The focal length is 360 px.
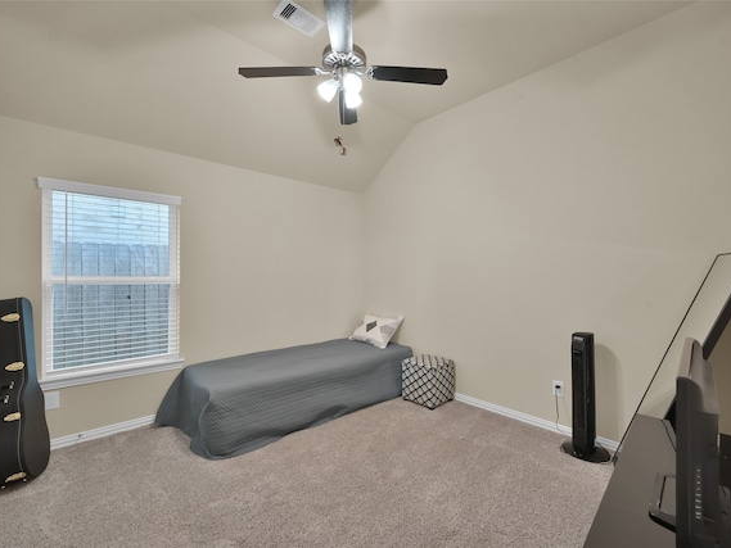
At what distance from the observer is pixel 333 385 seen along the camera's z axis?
3130 millimetres

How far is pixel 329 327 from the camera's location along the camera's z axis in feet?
13.9

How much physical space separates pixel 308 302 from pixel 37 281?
223 cm

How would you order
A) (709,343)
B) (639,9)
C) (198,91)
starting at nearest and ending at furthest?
1. (709,343)
2. (639,9)
3. (198,91)

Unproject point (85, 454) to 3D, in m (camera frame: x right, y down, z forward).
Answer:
(-1.92, 1.24, 2.55)

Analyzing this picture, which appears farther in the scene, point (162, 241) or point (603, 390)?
point (162, 241)

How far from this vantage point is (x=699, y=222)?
215 centimetres

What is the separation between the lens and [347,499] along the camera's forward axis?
203 cm

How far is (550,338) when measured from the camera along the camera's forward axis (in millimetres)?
2815

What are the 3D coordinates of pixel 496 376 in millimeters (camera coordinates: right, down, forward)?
(1149, 898, 3153)

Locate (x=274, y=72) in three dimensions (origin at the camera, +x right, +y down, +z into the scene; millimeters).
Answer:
(-514, -1142, 2075)

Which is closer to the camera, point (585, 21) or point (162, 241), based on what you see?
point (585, 21)

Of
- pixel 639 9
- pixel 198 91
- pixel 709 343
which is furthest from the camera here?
pixel 198 91

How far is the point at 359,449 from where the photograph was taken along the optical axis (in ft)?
8.45

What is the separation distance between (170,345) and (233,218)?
1.27m

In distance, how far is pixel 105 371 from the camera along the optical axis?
281 centimetres

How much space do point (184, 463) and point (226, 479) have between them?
397 mm

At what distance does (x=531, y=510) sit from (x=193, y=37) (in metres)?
3.48

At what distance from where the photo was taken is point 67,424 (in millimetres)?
2683

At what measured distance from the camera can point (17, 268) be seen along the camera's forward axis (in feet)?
8.31

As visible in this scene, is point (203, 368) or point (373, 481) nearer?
point (373, 481)

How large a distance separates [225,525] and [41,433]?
147 centimetres

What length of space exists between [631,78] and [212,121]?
122 inches
